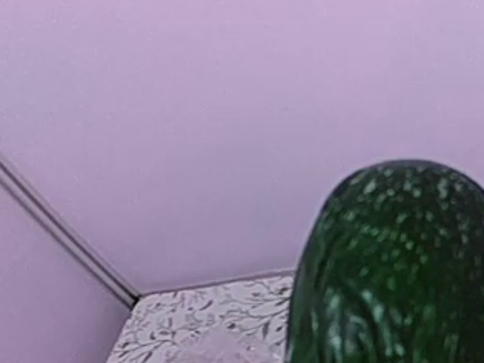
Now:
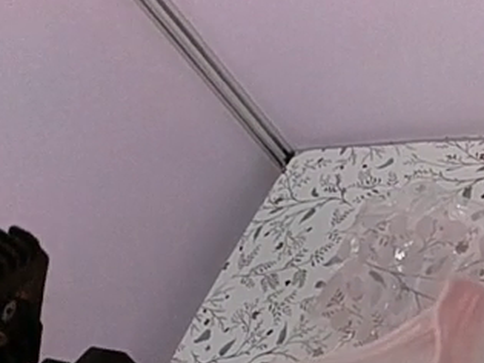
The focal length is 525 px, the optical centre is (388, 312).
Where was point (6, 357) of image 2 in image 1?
moved
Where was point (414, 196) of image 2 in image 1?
[226, 334]
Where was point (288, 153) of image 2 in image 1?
[135, 297]
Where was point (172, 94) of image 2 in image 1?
[26, 255]
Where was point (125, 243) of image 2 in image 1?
out of view
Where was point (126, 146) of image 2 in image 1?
out of view
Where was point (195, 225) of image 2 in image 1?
out of view
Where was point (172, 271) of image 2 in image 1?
out of view
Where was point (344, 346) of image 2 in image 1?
out of view
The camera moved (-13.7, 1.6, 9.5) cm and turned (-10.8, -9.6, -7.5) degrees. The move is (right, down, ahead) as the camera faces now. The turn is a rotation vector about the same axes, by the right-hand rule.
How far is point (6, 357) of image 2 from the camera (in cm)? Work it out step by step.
Match in image 1: it moved, so can't triangulate
Depth ≈ 14.1 cm
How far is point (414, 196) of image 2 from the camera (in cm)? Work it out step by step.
Match in image 1: (226, 334)
Lens distortion: too large to triangulate
Depth ≈ 66.2 cm
